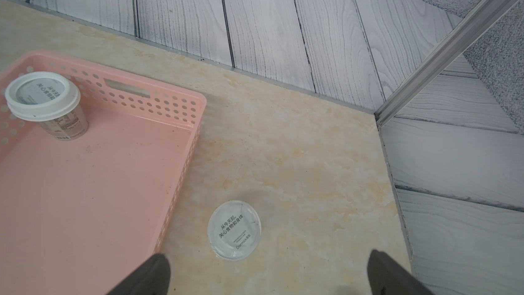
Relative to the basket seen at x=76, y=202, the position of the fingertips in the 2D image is lower.
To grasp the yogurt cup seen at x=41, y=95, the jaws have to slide left.
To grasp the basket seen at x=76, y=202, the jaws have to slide left.
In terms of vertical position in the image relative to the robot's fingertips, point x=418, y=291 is further down.
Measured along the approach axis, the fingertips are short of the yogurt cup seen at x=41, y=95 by 20.7 centimetres.
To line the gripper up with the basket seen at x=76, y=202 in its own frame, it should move 26.7 centimetres to the left and 11.4 centimetres down.
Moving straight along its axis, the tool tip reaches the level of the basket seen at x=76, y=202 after 15.2 centimetres.
